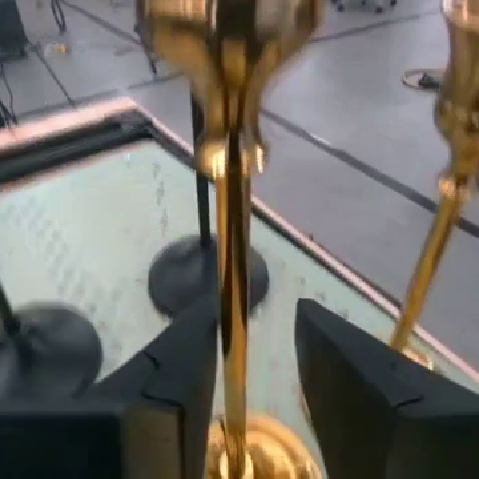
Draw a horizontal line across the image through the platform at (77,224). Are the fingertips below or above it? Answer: below
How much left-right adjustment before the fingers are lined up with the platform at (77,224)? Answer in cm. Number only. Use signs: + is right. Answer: -10.5
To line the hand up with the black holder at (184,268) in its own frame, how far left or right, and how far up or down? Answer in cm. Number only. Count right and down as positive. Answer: [-2.8, 4.1]
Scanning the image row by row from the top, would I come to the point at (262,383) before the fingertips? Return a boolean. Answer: false
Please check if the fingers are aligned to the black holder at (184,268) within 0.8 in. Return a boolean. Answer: false
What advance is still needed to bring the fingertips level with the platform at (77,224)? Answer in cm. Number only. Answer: 18.4
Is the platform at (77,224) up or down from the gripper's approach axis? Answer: down
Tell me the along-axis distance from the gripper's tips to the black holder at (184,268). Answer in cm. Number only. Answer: 12.1
